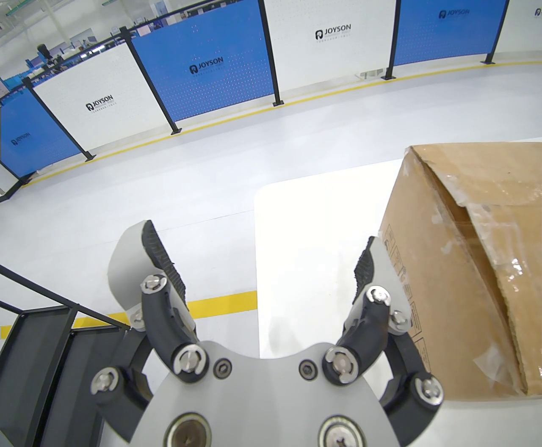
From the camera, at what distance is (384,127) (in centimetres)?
177.7

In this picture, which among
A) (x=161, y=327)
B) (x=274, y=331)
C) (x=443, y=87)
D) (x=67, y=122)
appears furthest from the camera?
(x=67, y=122)

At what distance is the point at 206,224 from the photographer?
148.7cm

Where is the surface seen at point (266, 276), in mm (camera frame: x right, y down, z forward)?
(6, 79, 340)

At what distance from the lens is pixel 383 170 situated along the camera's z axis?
17.67 inches

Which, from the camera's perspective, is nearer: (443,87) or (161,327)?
(161,327)

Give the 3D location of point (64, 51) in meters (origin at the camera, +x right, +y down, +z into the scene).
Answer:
(-2.468, -2.197, 2.193)

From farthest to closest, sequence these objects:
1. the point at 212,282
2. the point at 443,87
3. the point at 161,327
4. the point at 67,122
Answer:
the point at 67,122 > the point at 443,87 > the point at 212,282 > the point at 161,327

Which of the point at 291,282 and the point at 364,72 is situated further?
the point at 364,72

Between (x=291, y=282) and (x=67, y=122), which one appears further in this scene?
(x=67, y=122)

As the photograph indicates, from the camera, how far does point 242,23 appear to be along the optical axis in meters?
1.946

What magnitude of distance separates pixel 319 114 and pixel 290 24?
0.956 meters

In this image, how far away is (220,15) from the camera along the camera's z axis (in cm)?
188.5

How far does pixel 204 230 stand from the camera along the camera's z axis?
1.453 m

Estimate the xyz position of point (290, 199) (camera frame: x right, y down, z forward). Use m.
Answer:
(0.060, -0.065, 0.448)

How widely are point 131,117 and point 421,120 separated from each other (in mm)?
3233

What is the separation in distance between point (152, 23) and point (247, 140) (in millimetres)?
1528

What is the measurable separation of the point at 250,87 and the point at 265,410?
2.953 meters

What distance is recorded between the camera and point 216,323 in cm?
104.1

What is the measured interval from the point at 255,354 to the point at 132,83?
300.8 cm

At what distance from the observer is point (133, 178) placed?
2.147 meters

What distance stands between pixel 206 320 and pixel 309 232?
91.3cm

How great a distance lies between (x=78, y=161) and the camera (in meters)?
2.837
